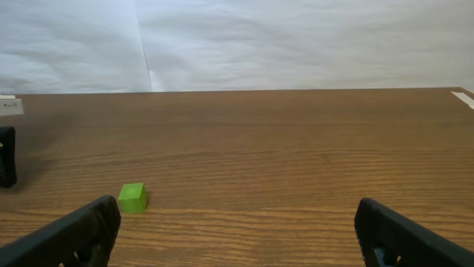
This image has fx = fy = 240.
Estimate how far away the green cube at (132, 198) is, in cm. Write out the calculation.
Actual size ≈ 3.6 cm
Opposite edges: (131, 184), (134, 213)
Size in pixels = √((134 - 131)² + (213 - 184)²) = 29 px
Depth = focal length · actual size / size in pixels = 240 · 3.6 / 29 = 29.8 cm
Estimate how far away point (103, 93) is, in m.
0.644
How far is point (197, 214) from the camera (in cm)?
30.6
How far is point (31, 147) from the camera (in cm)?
44.2
